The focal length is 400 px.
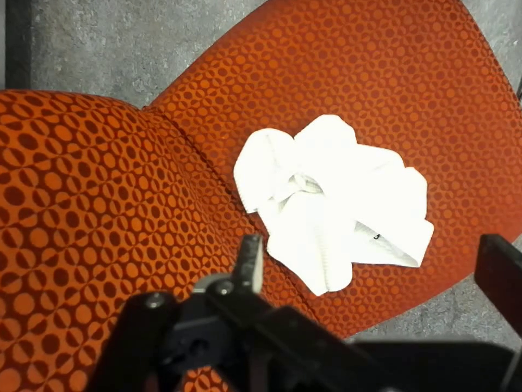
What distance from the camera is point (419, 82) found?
559 mm

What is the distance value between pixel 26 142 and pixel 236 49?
344 mm

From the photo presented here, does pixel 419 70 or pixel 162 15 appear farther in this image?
pixel 162 15

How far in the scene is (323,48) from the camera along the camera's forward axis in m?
0.546

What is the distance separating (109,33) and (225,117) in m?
0.691

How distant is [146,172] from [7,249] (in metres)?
0.150

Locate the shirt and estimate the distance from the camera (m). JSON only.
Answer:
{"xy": [331, 207], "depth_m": 0.546}

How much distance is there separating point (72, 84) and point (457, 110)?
3.244ft

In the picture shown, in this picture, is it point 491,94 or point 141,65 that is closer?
point 491,94

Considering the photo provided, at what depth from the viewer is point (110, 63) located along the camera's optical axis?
1101 millimetres

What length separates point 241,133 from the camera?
1.941ft

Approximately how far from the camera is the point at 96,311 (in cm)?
29.2

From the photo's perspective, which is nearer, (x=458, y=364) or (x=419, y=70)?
(x=458, y=364)

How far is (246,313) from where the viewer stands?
10.2 cm

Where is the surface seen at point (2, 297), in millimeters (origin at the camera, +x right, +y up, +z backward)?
(-146, -57, -237)

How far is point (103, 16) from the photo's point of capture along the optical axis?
1081 millimetres

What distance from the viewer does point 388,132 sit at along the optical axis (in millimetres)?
580

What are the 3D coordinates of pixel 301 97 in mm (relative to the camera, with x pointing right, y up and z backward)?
(59, 142, -572)
